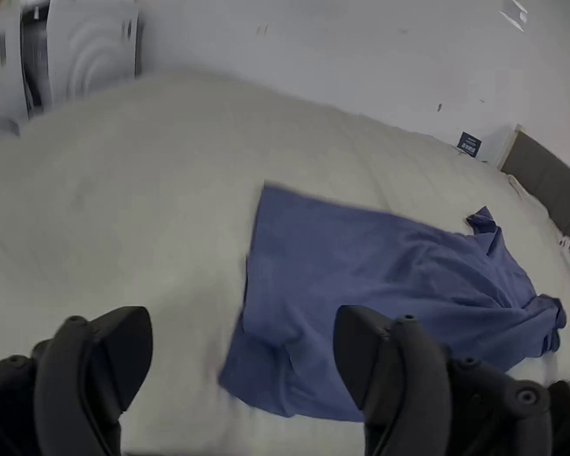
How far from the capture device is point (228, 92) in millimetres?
769

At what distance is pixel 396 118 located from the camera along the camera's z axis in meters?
1.133

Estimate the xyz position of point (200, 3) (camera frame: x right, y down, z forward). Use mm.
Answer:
(-352, -1049, 781)

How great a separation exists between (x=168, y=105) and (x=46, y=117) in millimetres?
348

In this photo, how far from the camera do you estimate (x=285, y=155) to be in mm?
493

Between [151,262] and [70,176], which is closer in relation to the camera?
[151,262]

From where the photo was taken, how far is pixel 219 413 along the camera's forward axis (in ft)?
0.550

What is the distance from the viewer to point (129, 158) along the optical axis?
1.165ft

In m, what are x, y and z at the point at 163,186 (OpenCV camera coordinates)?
(-0.181, -0.060, 0.333)

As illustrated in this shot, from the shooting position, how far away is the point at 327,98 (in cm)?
109.4

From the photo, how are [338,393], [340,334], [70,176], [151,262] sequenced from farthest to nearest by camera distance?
[70,176] > [151,262] > [338,393] > [340,334]

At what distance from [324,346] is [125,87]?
881mm

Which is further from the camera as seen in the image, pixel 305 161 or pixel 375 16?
pixel 375 16

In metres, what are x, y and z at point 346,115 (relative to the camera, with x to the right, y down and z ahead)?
(0.267, -0.449, 0.933)

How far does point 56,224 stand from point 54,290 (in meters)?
0.104

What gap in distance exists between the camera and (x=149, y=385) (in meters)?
0.164

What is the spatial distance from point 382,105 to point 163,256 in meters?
1.233

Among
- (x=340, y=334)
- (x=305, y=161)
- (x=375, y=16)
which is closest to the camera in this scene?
(x=340, y=334)

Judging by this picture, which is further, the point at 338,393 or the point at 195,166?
the point at 195,166

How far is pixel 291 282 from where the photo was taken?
0.910ft

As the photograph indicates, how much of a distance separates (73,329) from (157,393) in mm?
153

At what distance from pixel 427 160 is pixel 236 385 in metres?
0.879

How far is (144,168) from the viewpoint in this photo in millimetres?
348
